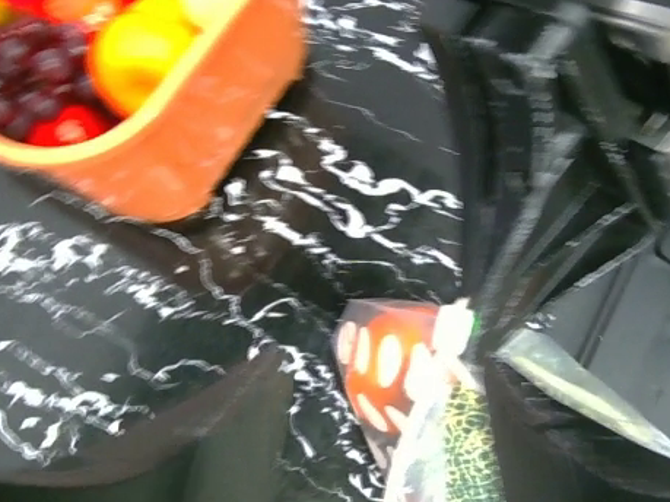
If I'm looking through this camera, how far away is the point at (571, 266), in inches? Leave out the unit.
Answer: 7.7
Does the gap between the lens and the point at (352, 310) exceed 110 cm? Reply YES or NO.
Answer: NO.
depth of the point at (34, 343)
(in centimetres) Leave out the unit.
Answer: 48.0
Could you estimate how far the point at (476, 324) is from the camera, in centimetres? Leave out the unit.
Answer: 18.7
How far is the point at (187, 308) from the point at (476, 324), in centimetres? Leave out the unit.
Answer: 33.6
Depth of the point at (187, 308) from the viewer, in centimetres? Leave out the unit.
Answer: 47.8
